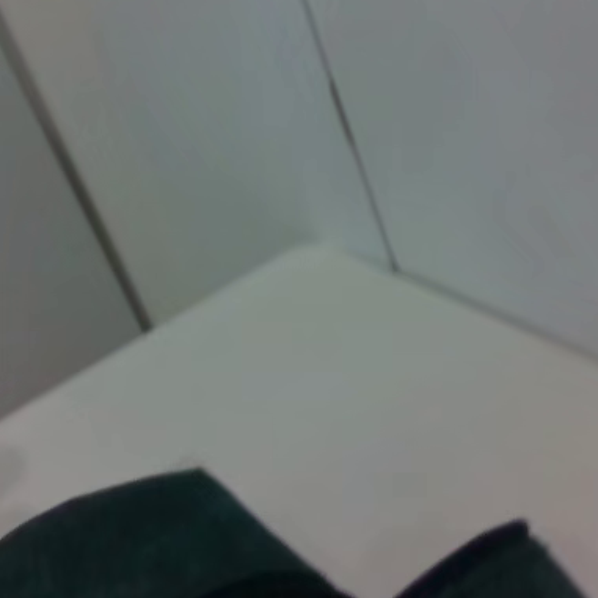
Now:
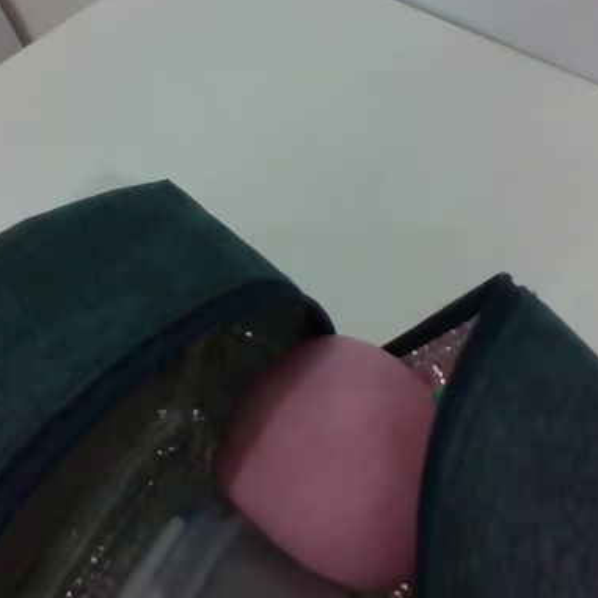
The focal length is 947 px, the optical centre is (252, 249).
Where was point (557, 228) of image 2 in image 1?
out of view
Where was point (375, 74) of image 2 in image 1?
[449, 376]
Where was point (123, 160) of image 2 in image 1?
[209, 445]
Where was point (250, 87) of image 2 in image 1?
[331, 382]
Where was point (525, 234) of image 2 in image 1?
[587, 543]
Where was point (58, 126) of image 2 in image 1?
[155, 410]
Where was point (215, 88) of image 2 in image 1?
[300, 382]
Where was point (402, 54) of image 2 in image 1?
[474, 359]
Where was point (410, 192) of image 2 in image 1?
[476, 492]
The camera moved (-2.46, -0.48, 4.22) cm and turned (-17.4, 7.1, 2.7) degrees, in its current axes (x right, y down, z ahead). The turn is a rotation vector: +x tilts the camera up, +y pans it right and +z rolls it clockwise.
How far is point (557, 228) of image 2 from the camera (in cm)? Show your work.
Match in image 1: out of view, so can't triangulate
Estimated depth ≈ 43.2 cm
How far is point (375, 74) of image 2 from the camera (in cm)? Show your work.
Match in image 1: (449, 376)
Lens distortion: small
With the camera's turn undone = (449, 376) rotated by (17.4, -7.1, -2.7) degrees = (328, 80)
Disparity in x = 328 − 375 = -47 px
Pixels from centre = 328 − 252 = 76 px
Depth = (focal length × move right − pixels from centre × move ahead) / disparity = (947 × (-2.46) − 76 × 4.22) / (-47) = (-2329.62 − 320.72) / (-47) = -2650.34 / (-47) = 56.4 cm
